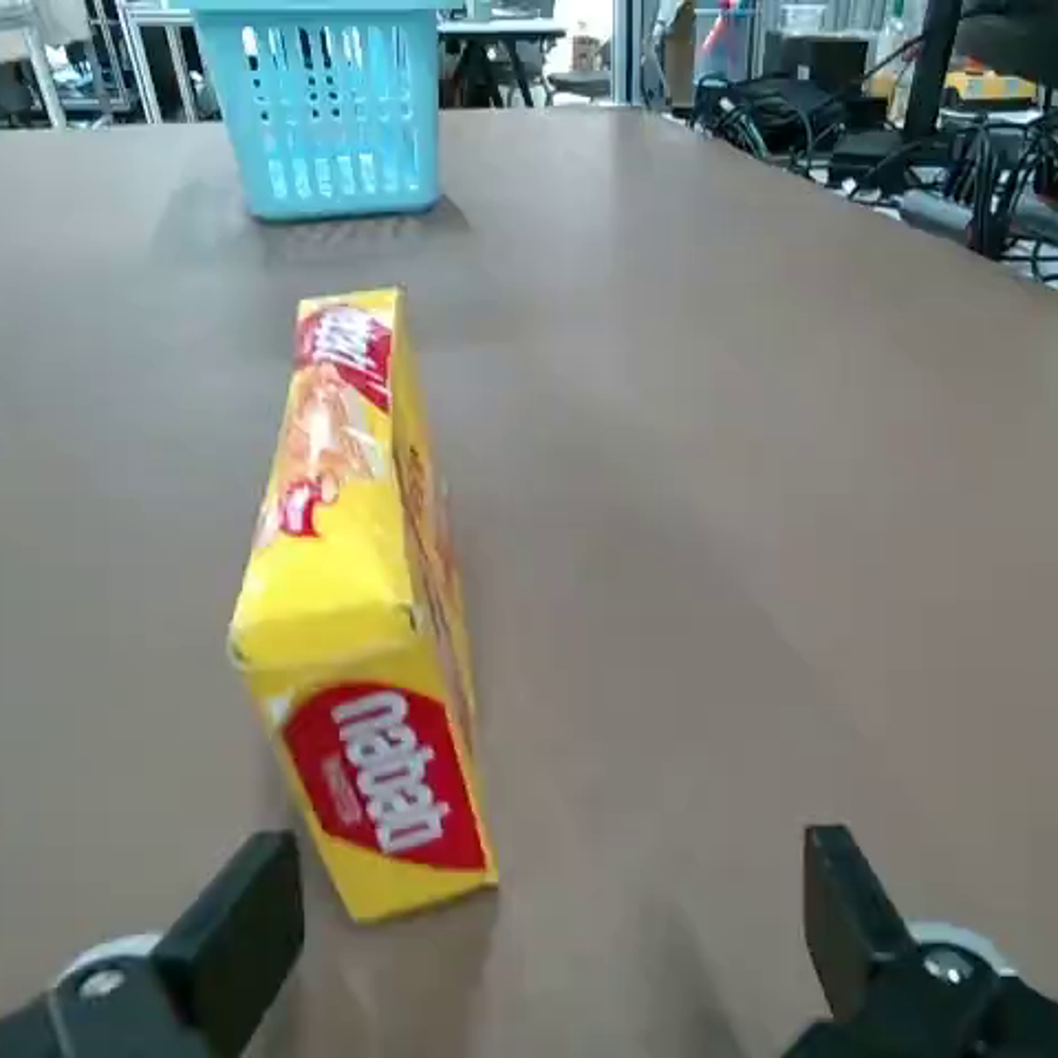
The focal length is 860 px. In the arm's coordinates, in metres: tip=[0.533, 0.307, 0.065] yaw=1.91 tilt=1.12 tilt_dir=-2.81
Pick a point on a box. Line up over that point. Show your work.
Box: at (358, 596)
Where the gripper would land: (566, 1014)
Error right in the image ≈ -0.038 m
Error up in the image ≈ 0.027 m
Image right, in the arm's axes = (cos(yaw), sin(yaw)) = (cos(1.91), sin(1.91)) = (-0.333, 0.943)
Image up, in the arm's axes = (-sin(yaw), cos(yaw)) = (-0.943, -0.333)
Move = error right · image right + error up · image up = -0.038 · (-0.333, 0.943) + 0.027 · (-0.943, -0.333) = (-0.013, -0.045) m
Goal = tip + move = (0.533, 0.307) + (-0.013, -0.045) = (0.520, 0.262) m
Length of the move = √((-0.013)² + (-0.045)²) = 0.047 m
Already lined up (within 0.02 m)? 0.047 ≥ 0.02, so no
